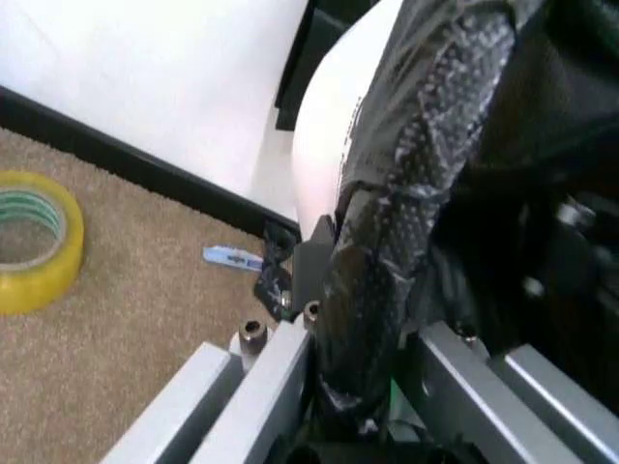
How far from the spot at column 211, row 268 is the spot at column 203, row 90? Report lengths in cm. 20.3cm
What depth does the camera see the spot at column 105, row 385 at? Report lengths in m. 0.359m
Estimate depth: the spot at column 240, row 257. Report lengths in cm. 53.7cm
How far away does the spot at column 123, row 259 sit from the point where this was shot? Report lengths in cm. 43.3cm
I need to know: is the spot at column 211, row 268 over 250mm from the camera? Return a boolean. true
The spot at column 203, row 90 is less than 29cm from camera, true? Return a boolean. false
